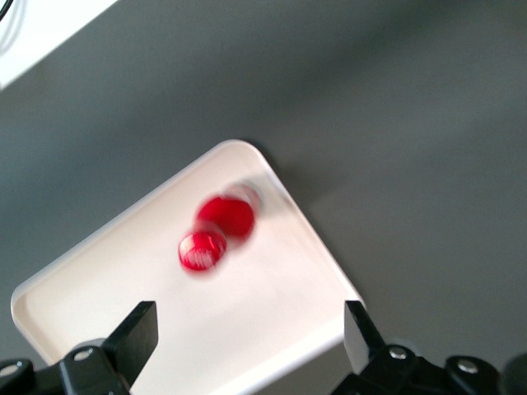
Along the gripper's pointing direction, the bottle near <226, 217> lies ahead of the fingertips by 0.100 m.
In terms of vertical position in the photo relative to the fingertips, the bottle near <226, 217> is further up.
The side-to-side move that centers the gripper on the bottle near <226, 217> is 0.023 m to the left.
